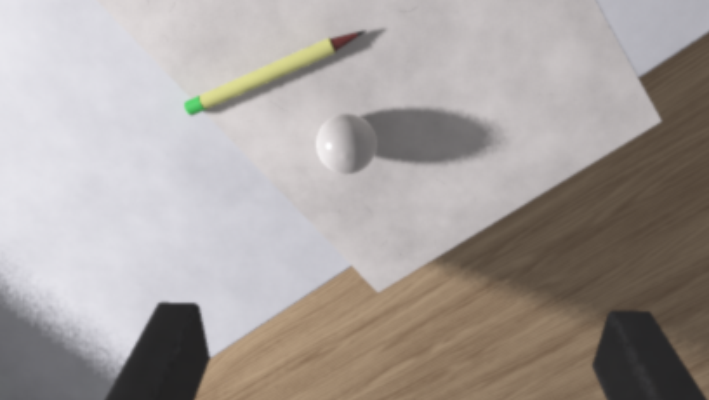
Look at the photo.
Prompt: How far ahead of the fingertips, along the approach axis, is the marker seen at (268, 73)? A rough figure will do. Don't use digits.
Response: Twenty-eight centimetres.

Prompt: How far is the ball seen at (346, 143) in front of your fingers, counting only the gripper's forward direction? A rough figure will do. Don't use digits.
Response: Twenty-five centimetres.

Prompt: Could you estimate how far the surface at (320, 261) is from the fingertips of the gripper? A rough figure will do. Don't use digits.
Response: Thirty-six centimetres.

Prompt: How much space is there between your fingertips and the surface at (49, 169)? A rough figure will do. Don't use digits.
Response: Forty-one centimetres.

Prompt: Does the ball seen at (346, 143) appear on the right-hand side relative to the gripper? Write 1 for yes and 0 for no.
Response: 0

